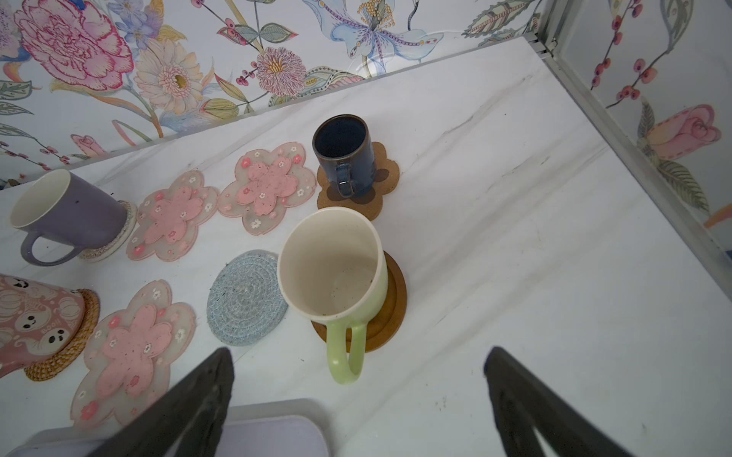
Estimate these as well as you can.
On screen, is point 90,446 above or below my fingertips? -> Below.
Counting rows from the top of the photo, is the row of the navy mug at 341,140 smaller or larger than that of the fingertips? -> Smaller.
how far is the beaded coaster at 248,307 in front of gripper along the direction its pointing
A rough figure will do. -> 16 centimeters.
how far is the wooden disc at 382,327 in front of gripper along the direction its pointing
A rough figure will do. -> 12 centimeters.
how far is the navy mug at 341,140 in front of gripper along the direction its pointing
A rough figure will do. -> 26 centimeters.
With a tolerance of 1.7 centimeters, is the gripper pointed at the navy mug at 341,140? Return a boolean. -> False
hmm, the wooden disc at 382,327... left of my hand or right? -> Right.
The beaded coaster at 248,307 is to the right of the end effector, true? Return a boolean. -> False
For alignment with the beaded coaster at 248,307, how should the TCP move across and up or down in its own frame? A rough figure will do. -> 13 centimeters to the left, 14 centimeters down.
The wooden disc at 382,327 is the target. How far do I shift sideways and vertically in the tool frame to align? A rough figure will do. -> 3 centimeters to the right, 12 centimeters down.
